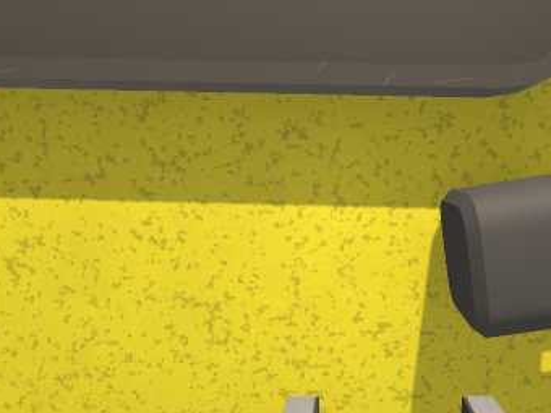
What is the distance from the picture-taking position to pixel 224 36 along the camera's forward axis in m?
0.156

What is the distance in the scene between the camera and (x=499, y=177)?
0.482 ft

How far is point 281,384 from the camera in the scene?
16.5 centimetres

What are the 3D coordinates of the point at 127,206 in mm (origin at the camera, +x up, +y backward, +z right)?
(-1, -169, -49)

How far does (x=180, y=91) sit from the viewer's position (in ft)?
0.533

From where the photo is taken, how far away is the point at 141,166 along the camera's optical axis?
167mm

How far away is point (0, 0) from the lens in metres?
0.167

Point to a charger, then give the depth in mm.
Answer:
(533, 251), 108 mm

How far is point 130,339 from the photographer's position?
0.173 metres

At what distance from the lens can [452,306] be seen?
0.153 metres

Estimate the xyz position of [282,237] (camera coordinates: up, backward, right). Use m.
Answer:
(-0.011, -0.161, 0.003)
